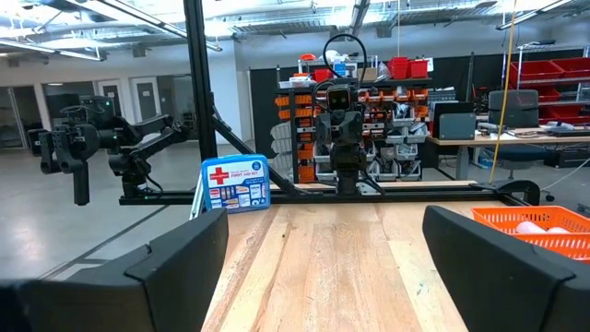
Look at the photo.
Query: From the surface at (173, 312), how far is the surface at (572, 15)?
Result: My estimate is 6.52m.
Query: Distance from camera to the surface at (572, 15): does it exceed 9m? Return a boolean.
Result: False
Query: In this photo, does the surface at (510, 301) lie less than 0.034m from the point the shot was taken from? Return a boolean.
Result: False
Query: Which is the far one, the surface at (173, 312) or the surface at (160, 129)?
Result: The more distant is the surface at (160, 129).
Query: Work out how far the surface at (282, 108) is from the camera's viewpoint.
Result: Roughly 2.80m from the viewpoint.
Query: Please verify whether the lens is less than 9m from the surface at (386, 32). Return a boolean.
Result: True
